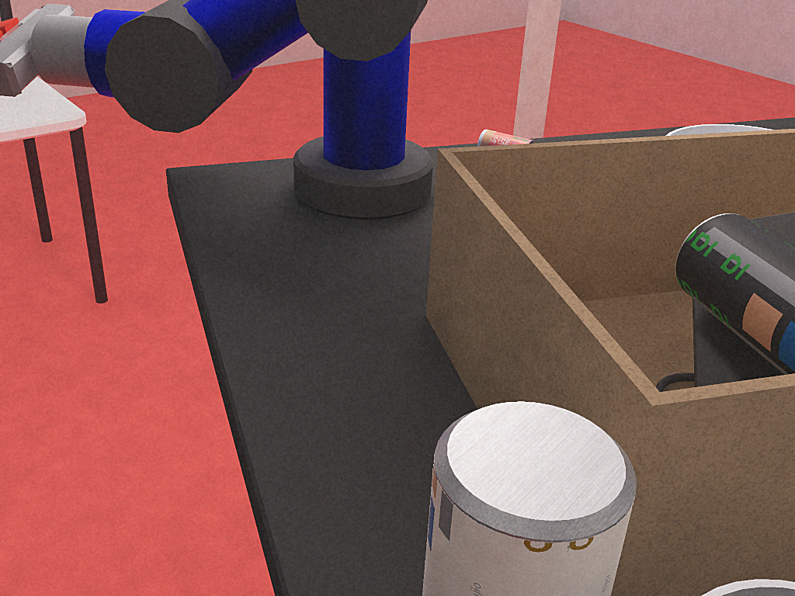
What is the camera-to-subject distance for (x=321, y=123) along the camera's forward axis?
320.8cm

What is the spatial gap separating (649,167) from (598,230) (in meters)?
0.052

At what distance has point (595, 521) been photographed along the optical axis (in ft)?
0.853

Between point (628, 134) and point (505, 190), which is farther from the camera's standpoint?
point (628, 134)

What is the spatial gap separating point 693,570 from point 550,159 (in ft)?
0.884

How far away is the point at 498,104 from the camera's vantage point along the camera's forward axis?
3501 millimetres

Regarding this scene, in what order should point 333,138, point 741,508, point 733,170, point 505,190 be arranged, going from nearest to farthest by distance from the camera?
point 741,508 < point 505,190 < point 733,170 < point 333,138

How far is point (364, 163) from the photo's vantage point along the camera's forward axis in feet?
2.333

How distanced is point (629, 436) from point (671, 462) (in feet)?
0.062

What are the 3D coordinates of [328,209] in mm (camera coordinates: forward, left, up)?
(712, 57, 73)

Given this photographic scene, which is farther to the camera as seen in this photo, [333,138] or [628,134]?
[628,134]

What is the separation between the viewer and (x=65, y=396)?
174.0 cm

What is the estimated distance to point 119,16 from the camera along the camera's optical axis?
69.6 cm

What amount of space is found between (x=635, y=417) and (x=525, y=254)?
11.2cm

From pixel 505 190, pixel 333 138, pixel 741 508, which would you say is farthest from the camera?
pixel 333 138

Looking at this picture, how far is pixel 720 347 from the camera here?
49.1cm

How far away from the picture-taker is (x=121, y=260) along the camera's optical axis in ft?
7.341

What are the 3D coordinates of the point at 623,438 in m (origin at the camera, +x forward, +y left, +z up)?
(0.335, -0.088, -0.054)

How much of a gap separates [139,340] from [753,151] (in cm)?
158.3

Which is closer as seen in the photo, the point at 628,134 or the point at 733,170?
the point at 733,170

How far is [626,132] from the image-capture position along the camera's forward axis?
930 millimetres

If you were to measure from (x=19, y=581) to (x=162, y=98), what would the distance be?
97.5 centimetres

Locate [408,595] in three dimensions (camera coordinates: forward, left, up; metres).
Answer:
(0.383, -0.005, -0.132)
